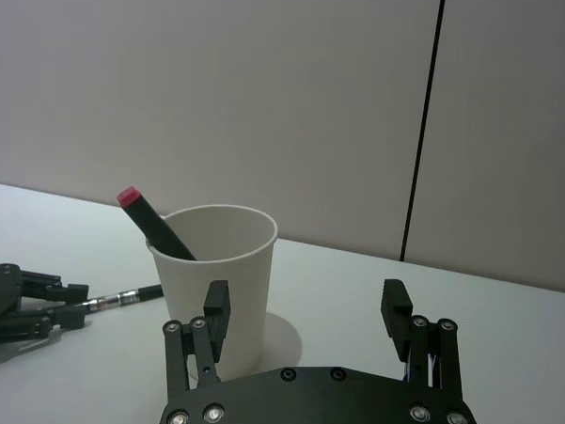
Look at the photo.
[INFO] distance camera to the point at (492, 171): 37.1 centimeters.
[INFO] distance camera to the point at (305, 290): 38.3 centimeters.
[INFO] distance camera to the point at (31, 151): 59.6 centimeters.
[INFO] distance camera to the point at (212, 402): 11.0 centimeters.
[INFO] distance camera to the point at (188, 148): 48.7 centimeters.
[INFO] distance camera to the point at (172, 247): 23.7 centimeters.
